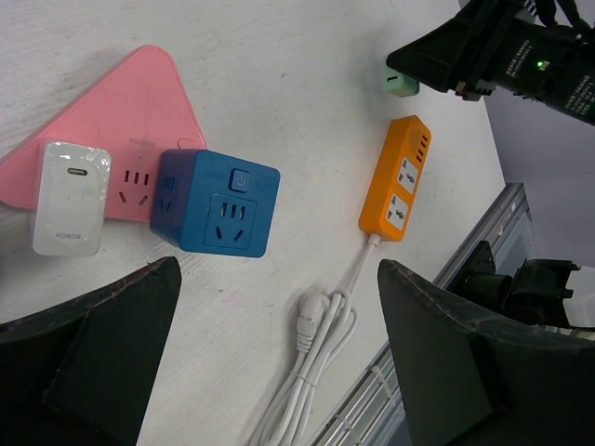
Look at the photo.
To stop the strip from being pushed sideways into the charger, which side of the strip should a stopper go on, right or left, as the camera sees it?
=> left
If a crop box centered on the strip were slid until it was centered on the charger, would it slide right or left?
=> left
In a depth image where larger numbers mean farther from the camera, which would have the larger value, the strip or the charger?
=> the strip
